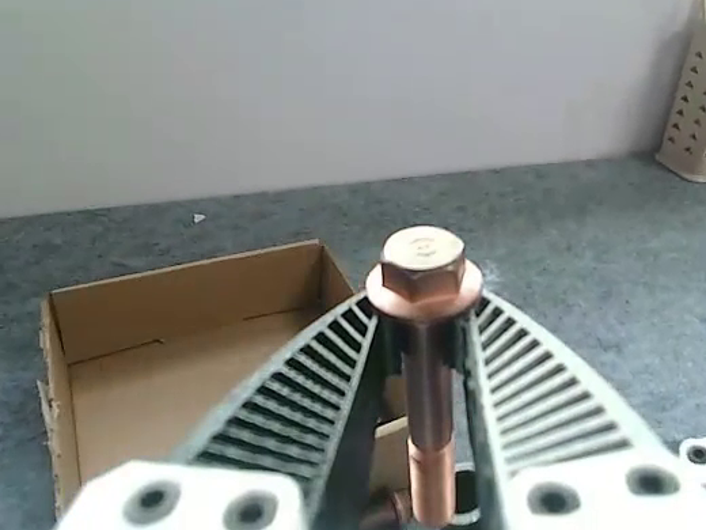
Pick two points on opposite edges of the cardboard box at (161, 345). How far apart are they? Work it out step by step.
Real size ~ 17.2 cm
Endpoints: (43, 409), (331, 255)
Size in the image = sqrt((331 - 43)**2 + (409 - 255)**2) = 327 px
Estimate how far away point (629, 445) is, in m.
0.083
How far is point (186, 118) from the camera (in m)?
0.472
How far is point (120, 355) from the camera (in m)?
0.355
